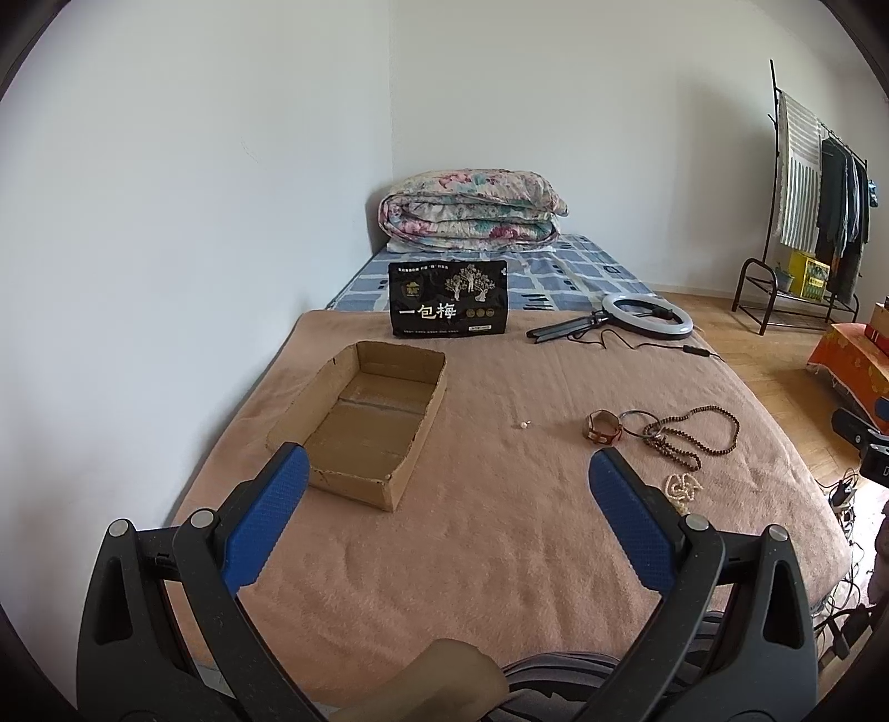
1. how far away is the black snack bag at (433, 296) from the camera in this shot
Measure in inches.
I'd say 25.9 in.
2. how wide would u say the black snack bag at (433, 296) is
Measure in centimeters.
Maybe 14.8 cm.
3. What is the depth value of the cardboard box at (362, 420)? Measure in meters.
Its depth is about 0.475 m.
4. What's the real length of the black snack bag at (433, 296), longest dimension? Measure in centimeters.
close to 23.1 cm
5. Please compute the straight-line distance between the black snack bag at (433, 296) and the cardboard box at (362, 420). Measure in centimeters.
Approximately 29.0 cm.
